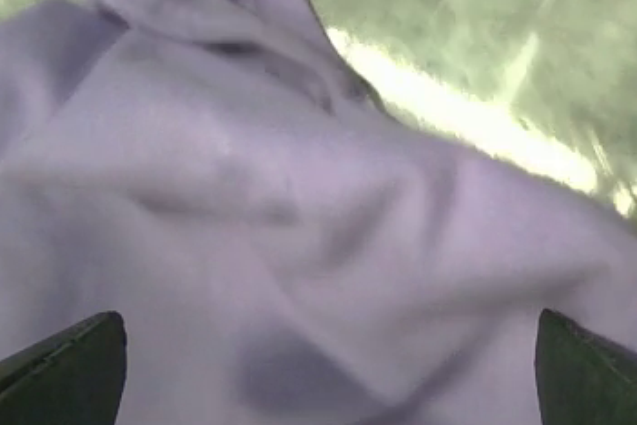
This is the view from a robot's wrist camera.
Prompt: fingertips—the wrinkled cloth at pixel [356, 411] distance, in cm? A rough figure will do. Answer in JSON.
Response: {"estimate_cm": 5}

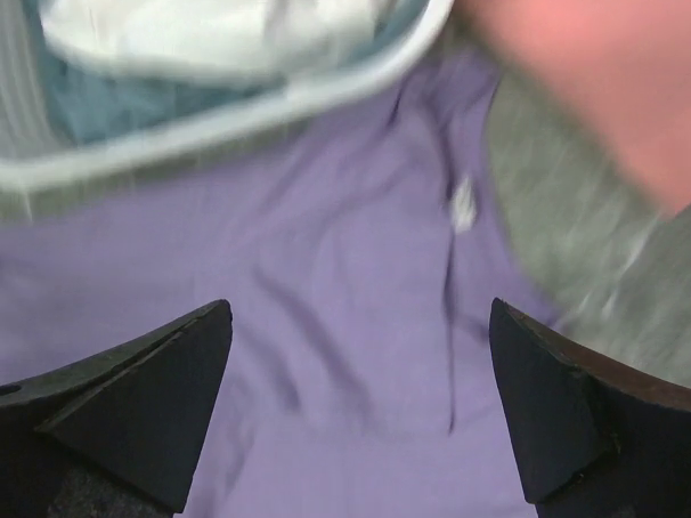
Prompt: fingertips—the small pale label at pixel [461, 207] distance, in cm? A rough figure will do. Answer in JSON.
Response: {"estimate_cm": 19}

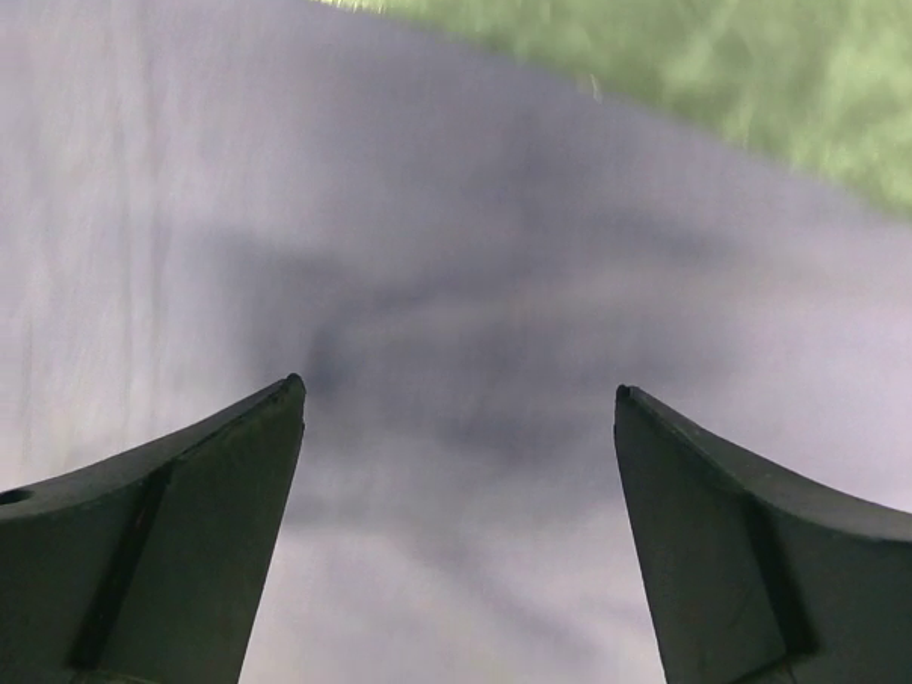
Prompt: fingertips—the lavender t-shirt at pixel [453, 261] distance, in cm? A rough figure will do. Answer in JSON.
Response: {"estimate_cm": 4}

